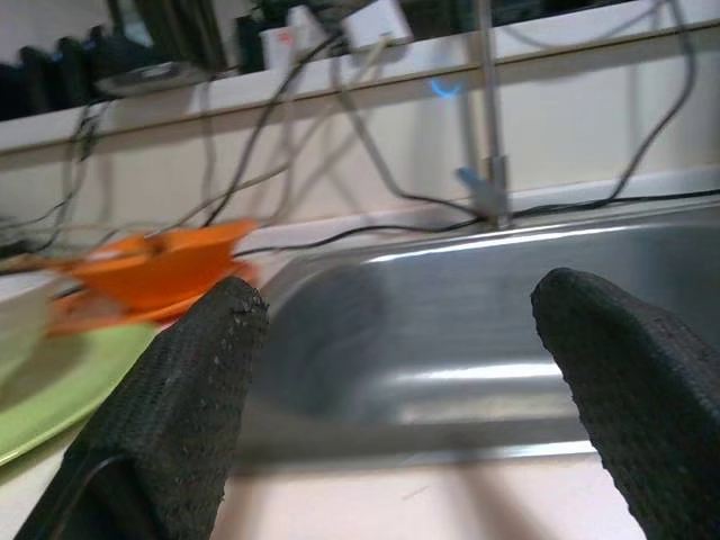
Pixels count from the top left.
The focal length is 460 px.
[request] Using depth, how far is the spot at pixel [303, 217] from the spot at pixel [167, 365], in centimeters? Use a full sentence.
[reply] The spot at pixel [167, 365] lies at a distance from the spot at pixel [303, 217] of about 60.4 cm.
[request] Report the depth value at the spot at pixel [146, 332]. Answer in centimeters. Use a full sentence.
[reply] The spot at pixel [146, 332] is at a depth of 33.4 cm.
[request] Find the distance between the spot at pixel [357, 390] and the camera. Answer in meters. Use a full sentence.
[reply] Relative to the camera, the spot at pixel [357, 390] sits at a depth of 0.546 m.
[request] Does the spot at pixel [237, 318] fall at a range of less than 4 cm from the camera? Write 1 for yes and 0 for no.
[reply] 0
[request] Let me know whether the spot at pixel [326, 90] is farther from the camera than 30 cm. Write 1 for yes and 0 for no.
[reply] 1
